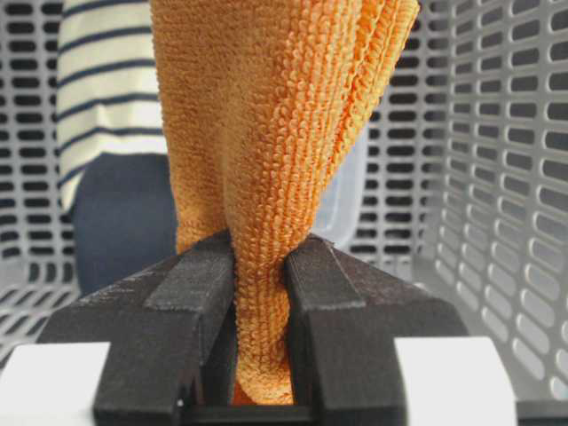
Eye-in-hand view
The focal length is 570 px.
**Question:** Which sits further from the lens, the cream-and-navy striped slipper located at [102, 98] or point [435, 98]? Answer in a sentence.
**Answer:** Of point [435, 98] and the cream-and-navy striped slipper located at [102, 98], the more distant from the viewpoint is point [435, 98].

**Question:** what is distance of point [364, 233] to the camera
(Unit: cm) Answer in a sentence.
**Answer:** The estimated depth of point [364, 233] from the camera is 46.7 centimeters.

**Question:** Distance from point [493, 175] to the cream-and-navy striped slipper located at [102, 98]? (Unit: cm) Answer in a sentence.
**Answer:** The real-world distance between the cream-and-navy striped slipper located at [102, 98] and point [493, 175] is approximately 25.4 centimeters.

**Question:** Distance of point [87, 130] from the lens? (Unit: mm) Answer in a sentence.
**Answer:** The camera sees point [87, 130] at a depth of 339 millimeters.

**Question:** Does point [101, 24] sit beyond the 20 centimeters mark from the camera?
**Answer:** yes

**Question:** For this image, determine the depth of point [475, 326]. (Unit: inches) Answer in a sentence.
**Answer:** From where the picture was taken, point [475, 326] is about 14.9 inches away.

